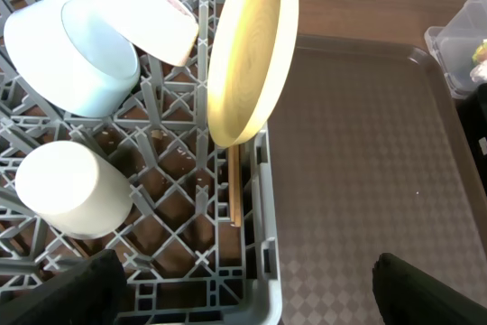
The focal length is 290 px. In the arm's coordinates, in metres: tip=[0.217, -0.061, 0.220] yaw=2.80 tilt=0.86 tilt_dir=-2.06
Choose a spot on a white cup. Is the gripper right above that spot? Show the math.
White cup: pixel (72, 188)
Going straight down, the gripper lands at: (209, 278)
Gap right in the picture ≈ -0.110 m
Gap up in the picture ≈ 0.059 m
Picture right, in the arm's axes = (cos(yaw), sin(yaw)) = (cos(2.80), sin(2.80)) = (-0.942, 0.335)
Picture up, in the arm's axes = (-sin(yaw), cos(yaw)) = (-0.335, -0.942)
Move = gap right × picture right + gap up × picture up = -0.110 × (-0.942, 0.335) + 0.059 × (-0.335, -0.942) = (0.084, -0.092) m
New position = tip + move = (0.217, -0.061) + (0.084, -0.092) = (0.301, -0.153) m
Length of the move = √(0.084² + (-0.092)²) = 0.125 m
Lined up (within 0.02 m)? 0.125 ≥ 0.02, so no
